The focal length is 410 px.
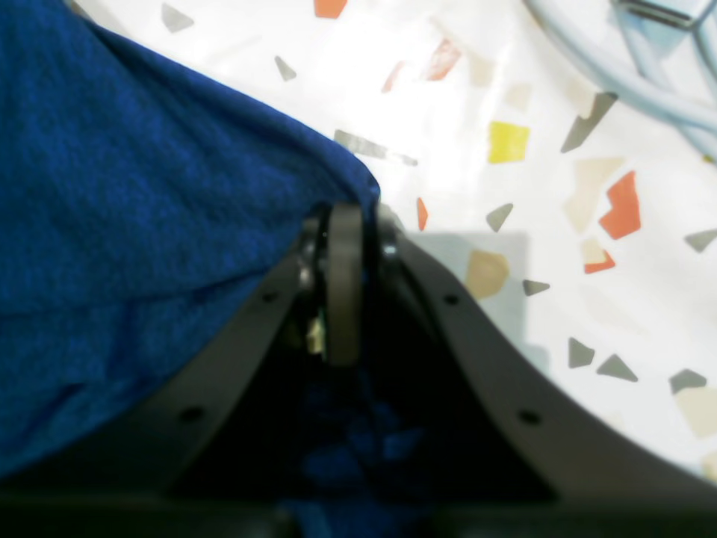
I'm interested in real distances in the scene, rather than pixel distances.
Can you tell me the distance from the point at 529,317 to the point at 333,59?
8.1cm

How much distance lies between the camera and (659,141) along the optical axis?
92mm

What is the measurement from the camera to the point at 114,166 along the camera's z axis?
102 mm

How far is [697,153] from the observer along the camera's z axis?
0.091 meters

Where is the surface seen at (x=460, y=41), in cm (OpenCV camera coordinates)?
(2.4, -5.3, 9.5)

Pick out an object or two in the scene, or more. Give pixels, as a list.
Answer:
- cables (685,109)

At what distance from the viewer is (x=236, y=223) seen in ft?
0.336

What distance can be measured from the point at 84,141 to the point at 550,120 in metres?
0.113

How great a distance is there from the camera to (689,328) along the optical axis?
0.099 meters

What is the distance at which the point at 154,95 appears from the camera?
0.104m

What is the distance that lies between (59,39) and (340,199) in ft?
0.273

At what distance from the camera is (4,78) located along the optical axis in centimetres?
10.1

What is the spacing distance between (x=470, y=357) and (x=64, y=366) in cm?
11.0

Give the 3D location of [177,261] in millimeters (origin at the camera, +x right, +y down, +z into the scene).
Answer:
(-46, -2, 104)

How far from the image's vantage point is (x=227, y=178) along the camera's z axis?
99mm
